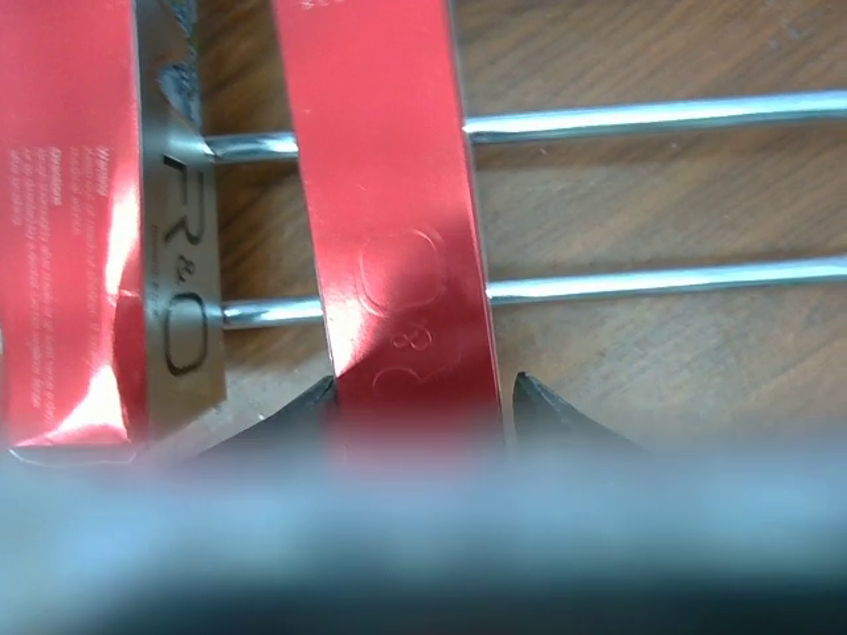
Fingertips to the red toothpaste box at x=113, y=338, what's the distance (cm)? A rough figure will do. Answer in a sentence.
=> The Euclidean distance from the gripper fingertips to the red toothpaste box at x=113, y=338 is 8 cm.
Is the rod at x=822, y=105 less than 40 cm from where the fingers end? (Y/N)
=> Y
